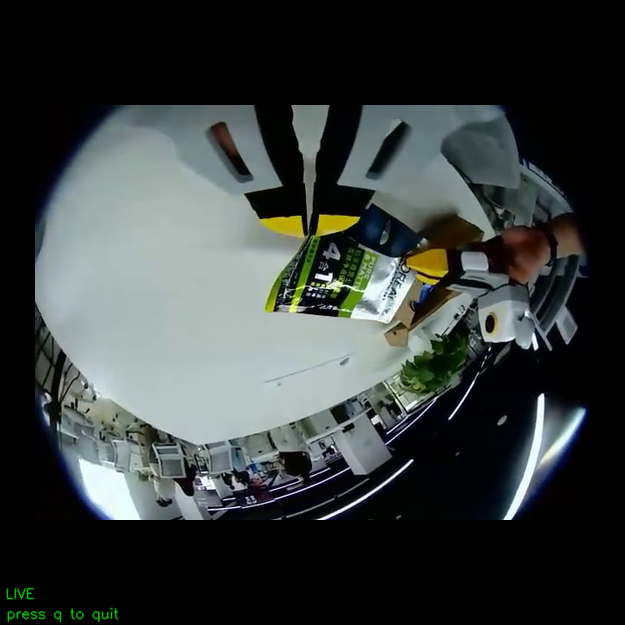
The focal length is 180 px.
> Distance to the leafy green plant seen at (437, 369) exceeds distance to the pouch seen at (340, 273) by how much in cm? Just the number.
43.1
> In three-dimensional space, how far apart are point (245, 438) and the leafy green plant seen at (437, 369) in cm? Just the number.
269.2
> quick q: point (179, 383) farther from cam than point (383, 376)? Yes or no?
no
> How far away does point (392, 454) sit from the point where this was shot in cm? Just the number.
406.0
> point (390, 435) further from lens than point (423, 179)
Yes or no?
yes
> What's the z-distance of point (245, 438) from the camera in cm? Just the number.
214.4
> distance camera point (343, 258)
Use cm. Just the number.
15.2
